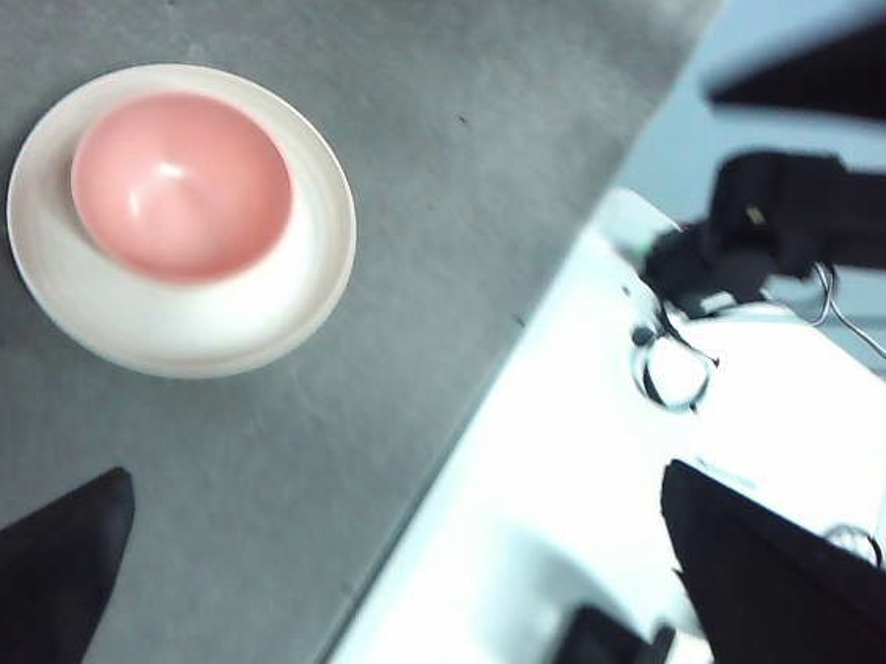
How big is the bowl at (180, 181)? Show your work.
Physical size ≈ 12.2 cm
Edge pixels: (71, 186), (291, 186)
Size in pixels = 291 - 71 = 220 px
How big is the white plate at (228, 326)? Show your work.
Physical size ≈ 20.6 cm
Edge pixels: (8, 221), (354, 221)
Size in pixels = 354 - 8 = 346 px
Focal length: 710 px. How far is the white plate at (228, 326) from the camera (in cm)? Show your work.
Distance = focal length × physical size / size in pixels = 710 × 20.6 / 346 = 42.3 cm
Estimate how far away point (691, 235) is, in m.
0.514
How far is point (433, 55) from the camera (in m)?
0.559
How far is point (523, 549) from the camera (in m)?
0.478
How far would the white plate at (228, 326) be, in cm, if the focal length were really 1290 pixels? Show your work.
Distance = focal length × physical size / size in pixels = 1290 × 20.6 / 346 = 76.8 cm
